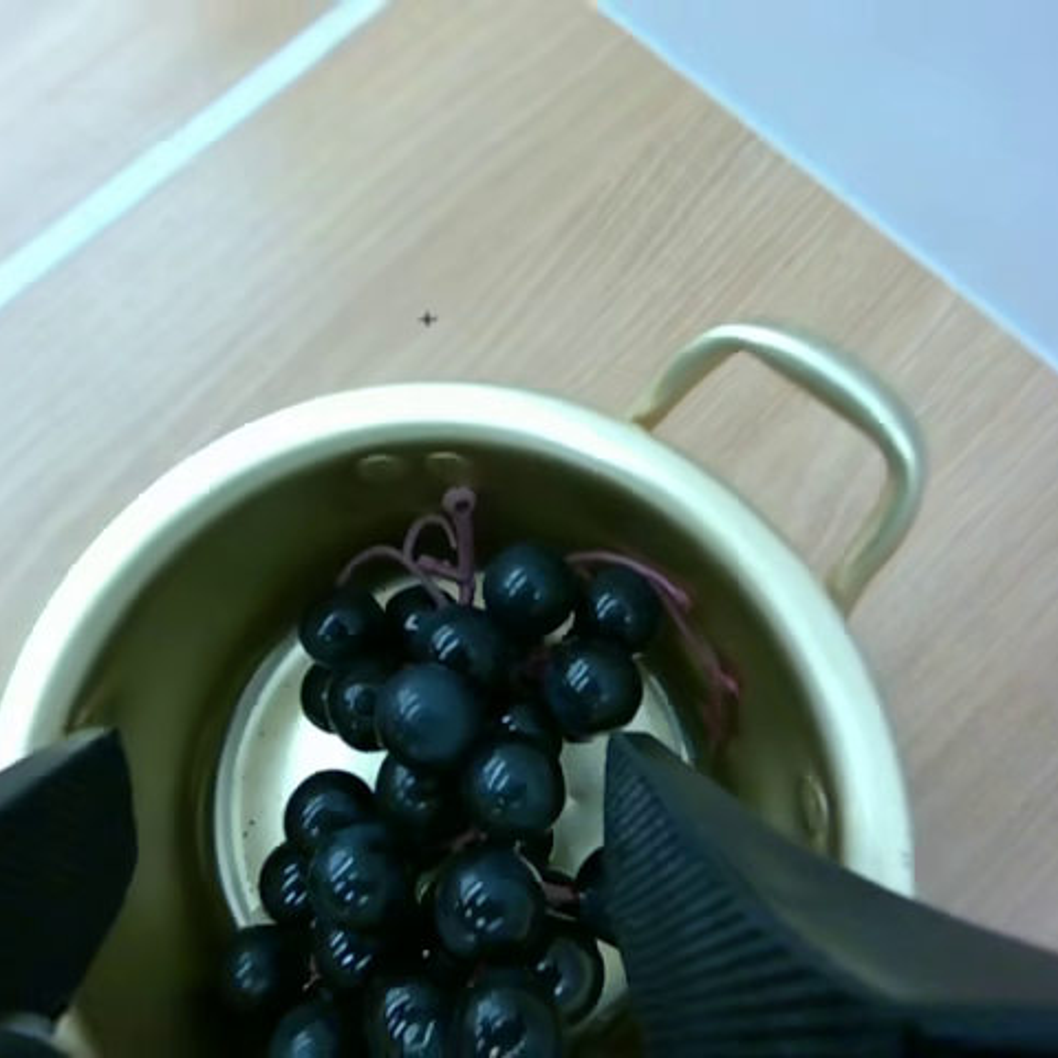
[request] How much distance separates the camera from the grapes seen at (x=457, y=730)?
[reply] approximately 5.9 inches
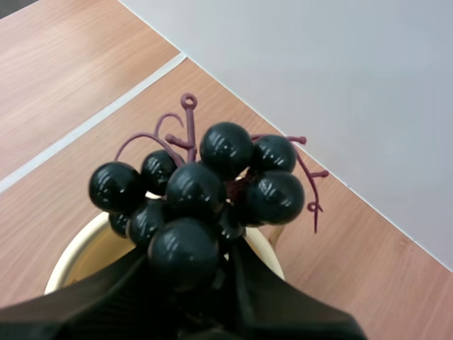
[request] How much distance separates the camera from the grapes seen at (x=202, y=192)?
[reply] approximately 3.8 inches
